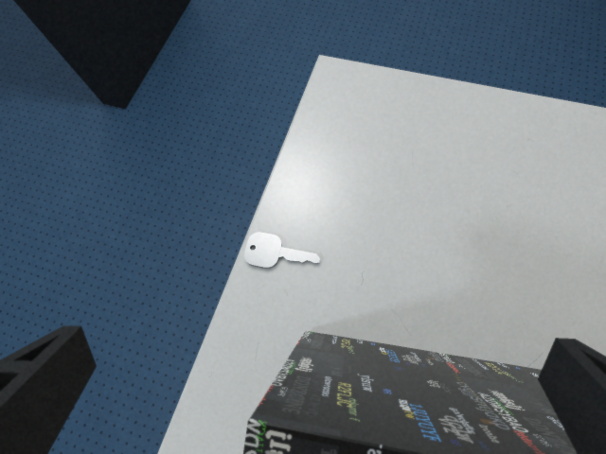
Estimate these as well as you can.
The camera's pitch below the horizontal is 68°.
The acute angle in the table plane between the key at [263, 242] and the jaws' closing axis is 11°.
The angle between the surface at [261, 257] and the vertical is 90°.
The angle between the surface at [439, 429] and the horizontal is 74°.
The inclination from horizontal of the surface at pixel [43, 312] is 0°.
